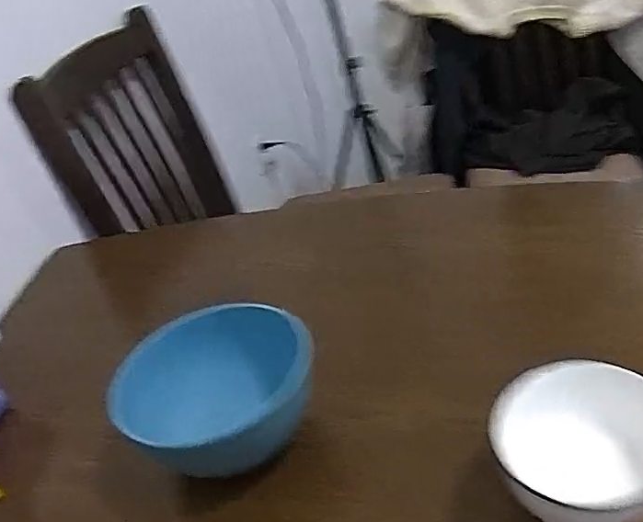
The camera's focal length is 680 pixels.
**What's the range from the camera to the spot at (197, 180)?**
130 centimeters

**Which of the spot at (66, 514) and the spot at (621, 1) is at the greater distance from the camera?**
the spot at (621, 1)

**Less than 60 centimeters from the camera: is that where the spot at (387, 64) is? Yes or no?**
no

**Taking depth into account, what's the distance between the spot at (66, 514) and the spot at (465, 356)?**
34 centimeters

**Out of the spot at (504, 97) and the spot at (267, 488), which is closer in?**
the spot at (267, 488)

